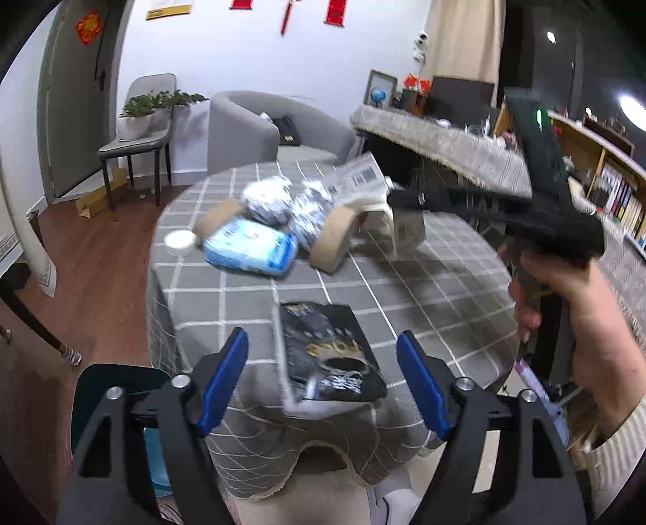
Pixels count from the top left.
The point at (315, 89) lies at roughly 54.1 inches from the camera.
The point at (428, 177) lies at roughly 62.1 inches from the camera.
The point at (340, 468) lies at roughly 15.0 inches from the camera.
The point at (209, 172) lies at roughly 45.5 inches from the camera.
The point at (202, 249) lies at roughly 8.3 inches from the camera.
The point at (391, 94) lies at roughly 58.9 inches from the camera.
